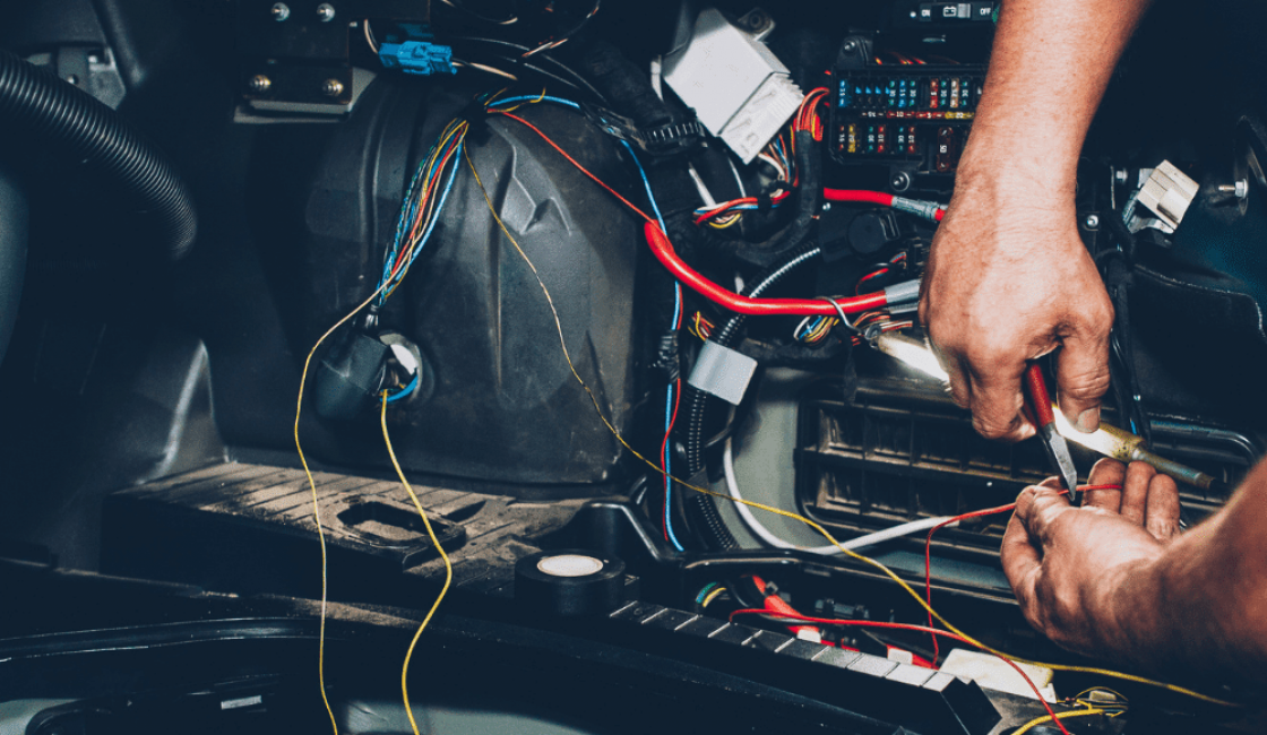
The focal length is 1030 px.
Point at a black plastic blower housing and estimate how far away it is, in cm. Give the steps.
Pixel: (483, 287)
Edge pixels: (403, 83), (556, 490)
Size in pixels = √((556 − 403)² + (490 − 83)²) = 435 px
Real size ≈ 30.2 cm
Distance = focal length × real size / size in pixels = 1030 × 30.2 / 435 = 71.5 cm
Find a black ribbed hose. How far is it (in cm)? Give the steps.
Pixel: (700, 407)
Edge pixels: (694, 524), (800, 248)
Size in pixels = √((800 − 694)² + (524 − 248)²) = 296 px
Real size ≈ 20.3 cm
Distance = focal length × real size / size in pixels = 1030 × 20.3 / 296 = 70.6 cm
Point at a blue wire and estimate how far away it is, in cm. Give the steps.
Pixel: (675, 319)
Edge pixels: (572, 103), (683, 547)
Size in pixels = √((683 − 572)² + (547 − 103)²) = 458 px
Real size ≈ 31.7 cm
Distance = focal length × real size / size in pixels = 1030 × 31.7 / 458 = 71.3 cm
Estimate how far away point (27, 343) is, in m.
0.684
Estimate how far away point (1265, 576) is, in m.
0.328
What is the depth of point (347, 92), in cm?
74.3
